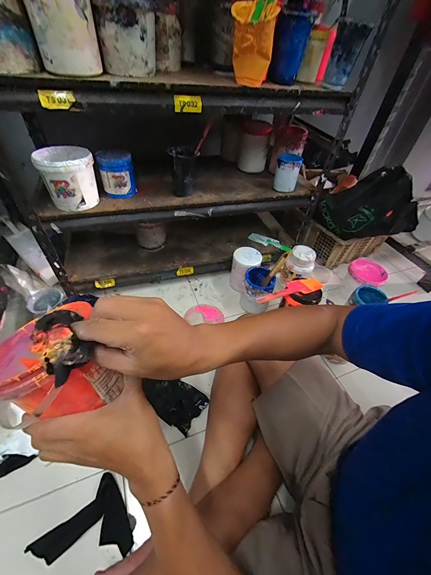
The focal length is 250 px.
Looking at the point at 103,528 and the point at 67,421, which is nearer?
the point at 67,421

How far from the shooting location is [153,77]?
534 millimetres

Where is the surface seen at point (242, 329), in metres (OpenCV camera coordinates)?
(0.034, 0.054, 0.313)

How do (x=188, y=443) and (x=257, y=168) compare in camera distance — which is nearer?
(x=188, y=443)

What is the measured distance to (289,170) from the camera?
746 millimetres

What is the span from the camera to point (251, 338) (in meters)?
0.305

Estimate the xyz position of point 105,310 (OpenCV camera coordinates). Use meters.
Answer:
(-0.100, 0.021, 0.222)

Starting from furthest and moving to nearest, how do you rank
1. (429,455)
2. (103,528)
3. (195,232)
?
(195,232) > (103,528) > (429,455)

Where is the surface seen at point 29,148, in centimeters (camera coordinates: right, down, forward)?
(-59.6, -44.5, 79.0)

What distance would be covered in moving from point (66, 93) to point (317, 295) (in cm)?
75.6

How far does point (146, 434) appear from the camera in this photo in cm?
27.4

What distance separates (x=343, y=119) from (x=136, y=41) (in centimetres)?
55.0

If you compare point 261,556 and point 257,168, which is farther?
point 257,168

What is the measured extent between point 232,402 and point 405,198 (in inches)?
33.32

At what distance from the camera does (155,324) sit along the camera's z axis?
22.3 centimetres

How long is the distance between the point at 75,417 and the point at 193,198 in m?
0.625

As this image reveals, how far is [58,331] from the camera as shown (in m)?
0.204

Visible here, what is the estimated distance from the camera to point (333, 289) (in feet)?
3.231

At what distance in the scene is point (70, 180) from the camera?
0.585m

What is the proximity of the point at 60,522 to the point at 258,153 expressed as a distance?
1.115m

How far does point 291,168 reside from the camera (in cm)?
74.4

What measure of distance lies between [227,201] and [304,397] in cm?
55.8

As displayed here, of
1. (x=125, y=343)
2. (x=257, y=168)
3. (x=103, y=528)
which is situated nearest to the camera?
(x=125, y=343)
